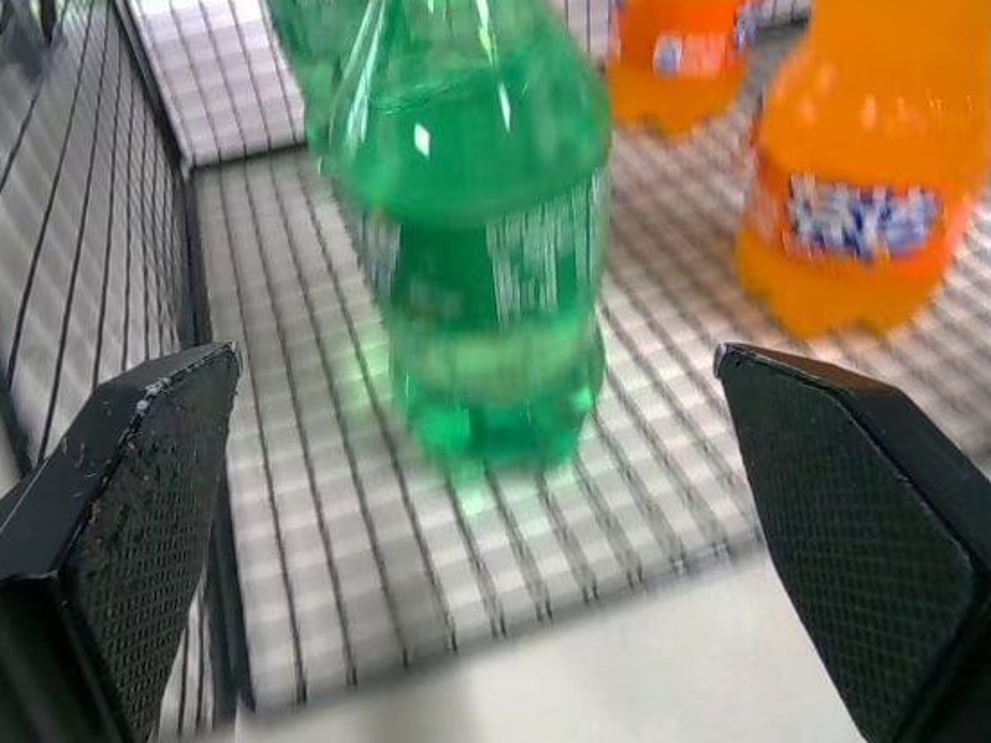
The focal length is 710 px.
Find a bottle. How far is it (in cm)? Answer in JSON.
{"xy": [473, 126], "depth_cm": 13.4}
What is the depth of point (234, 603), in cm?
18.4
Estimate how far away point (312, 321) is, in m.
0.258
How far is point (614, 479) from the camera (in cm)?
19.9
